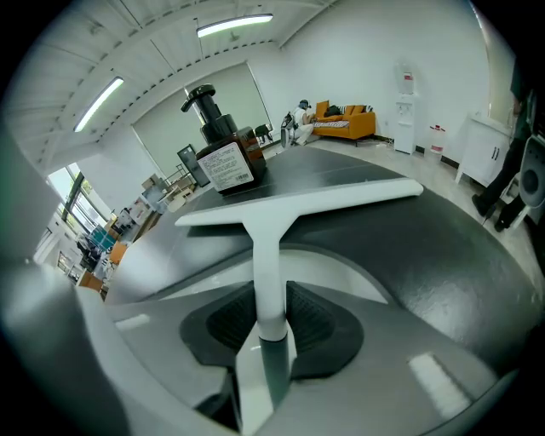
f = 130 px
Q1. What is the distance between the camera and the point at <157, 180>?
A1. 282.6 cm.

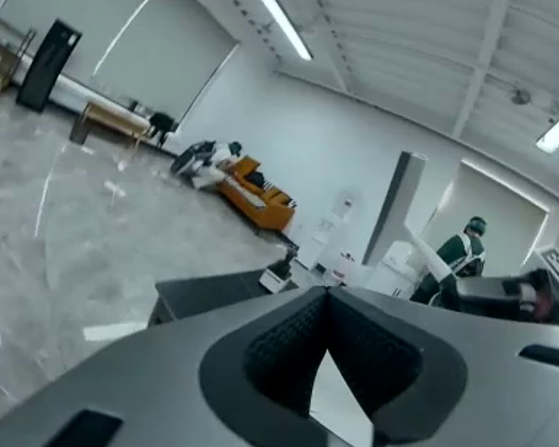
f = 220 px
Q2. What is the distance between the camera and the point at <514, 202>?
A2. 205.4 cm.

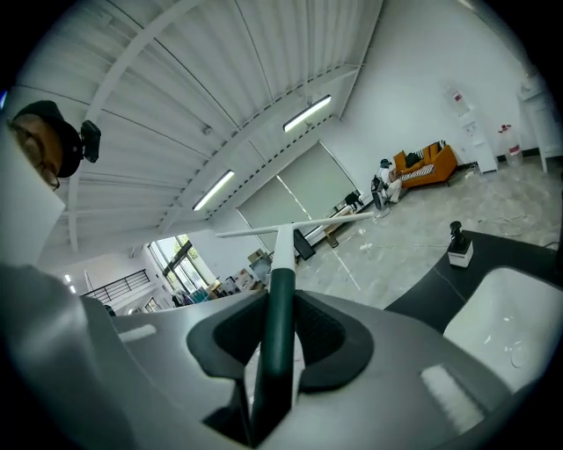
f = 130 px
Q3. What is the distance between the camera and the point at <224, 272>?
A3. 485.1 cm.

